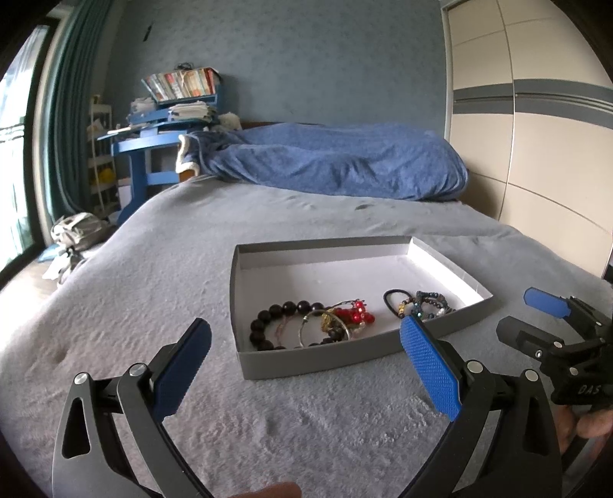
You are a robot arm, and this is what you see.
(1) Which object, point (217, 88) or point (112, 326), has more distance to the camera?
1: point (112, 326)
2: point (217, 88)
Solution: 2
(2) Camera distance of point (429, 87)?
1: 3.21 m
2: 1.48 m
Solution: 2
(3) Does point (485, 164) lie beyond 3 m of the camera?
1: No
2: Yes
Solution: 1
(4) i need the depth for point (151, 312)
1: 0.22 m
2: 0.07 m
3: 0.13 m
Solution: 1
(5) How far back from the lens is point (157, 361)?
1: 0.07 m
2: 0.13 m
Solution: 1
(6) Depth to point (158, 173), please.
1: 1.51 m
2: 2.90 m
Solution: 1
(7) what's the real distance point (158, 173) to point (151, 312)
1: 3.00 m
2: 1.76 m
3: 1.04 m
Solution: 2
